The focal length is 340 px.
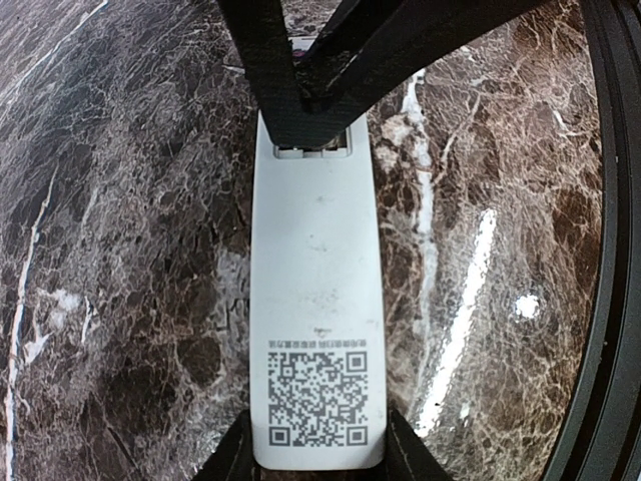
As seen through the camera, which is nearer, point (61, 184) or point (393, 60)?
point (393, 60)

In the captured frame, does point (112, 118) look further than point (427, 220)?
Yes

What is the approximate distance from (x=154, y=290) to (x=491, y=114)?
0.151m

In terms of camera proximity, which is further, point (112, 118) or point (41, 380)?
point (112, 118)

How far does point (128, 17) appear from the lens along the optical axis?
168 mm

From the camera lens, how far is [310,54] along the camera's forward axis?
0.271 ft

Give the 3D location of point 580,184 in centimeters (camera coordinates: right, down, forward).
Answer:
(11.4, -2.4, 11.4)

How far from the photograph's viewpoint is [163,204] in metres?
0.123

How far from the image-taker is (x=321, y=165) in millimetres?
98

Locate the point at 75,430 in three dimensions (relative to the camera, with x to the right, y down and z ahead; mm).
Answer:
(-93, 74, 99)

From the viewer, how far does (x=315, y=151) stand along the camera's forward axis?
100 millimetres

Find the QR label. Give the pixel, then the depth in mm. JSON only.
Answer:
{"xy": [317, 396], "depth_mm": 80}

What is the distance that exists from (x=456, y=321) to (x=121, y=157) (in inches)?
5.82

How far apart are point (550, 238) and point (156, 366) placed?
0.151 meters

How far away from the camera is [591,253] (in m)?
0.106

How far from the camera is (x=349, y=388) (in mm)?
80

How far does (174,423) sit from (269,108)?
103 mm

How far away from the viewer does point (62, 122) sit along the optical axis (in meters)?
0.144
